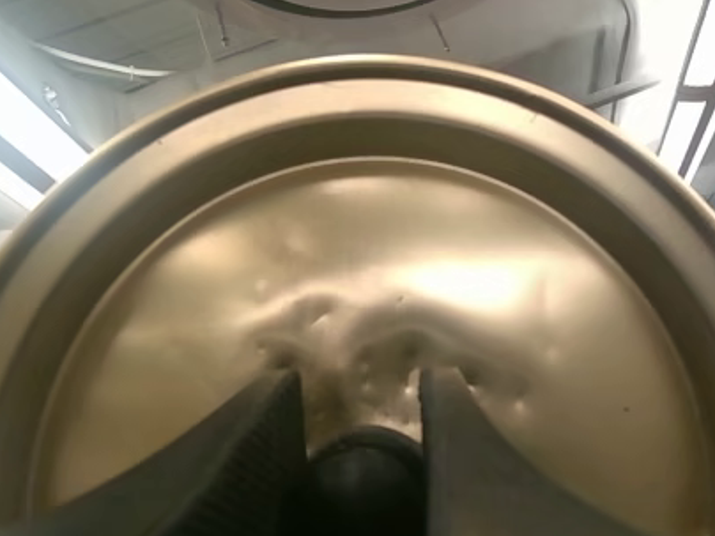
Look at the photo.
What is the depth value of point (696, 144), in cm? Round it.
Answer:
Somewhere near 191 cm.
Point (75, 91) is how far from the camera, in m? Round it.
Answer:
Roughly 1.90 m from the viewpoint.
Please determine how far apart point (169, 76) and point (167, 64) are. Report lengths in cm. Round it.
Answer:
Somewhere around 31 cm.
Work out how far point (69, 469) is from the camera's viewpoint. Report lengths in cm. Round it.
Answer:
Depth: 15 cm.
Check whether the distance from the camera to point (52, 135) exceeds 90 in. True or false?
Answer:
False
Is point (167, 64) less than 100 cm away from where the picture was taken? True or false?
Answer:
False
